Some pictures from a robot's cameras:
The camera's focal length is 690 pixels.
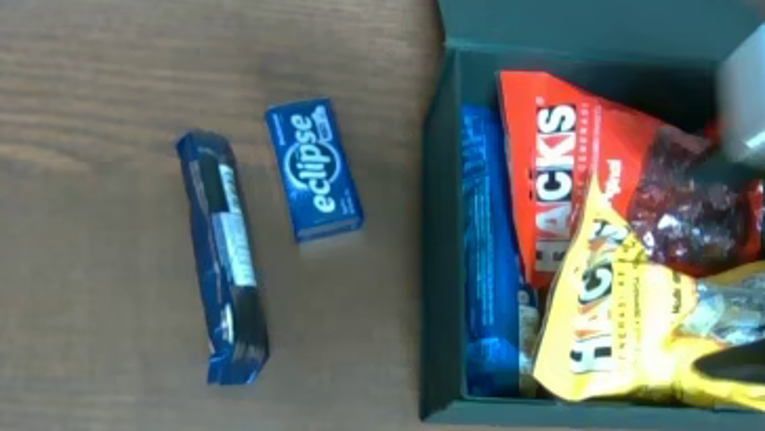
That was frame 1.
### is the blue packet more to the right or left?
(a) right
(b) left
b

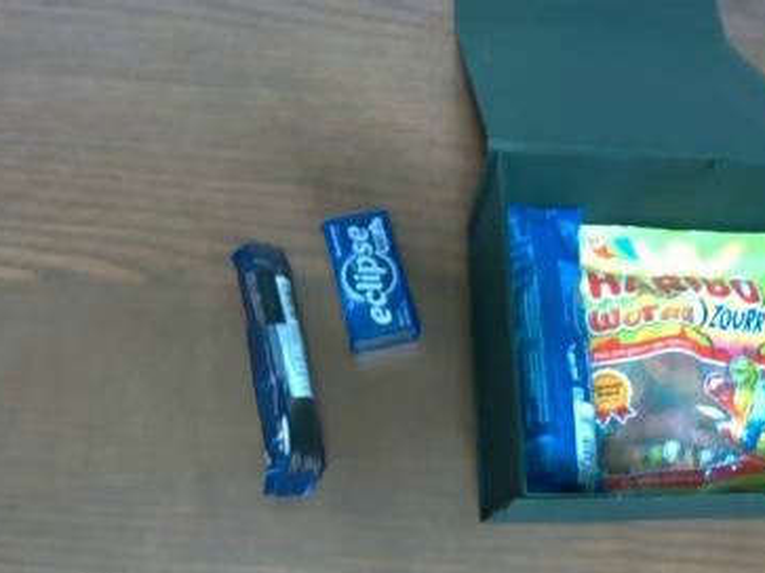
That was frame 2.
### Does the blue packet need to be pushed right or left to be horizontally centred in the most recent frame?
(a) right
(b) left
b

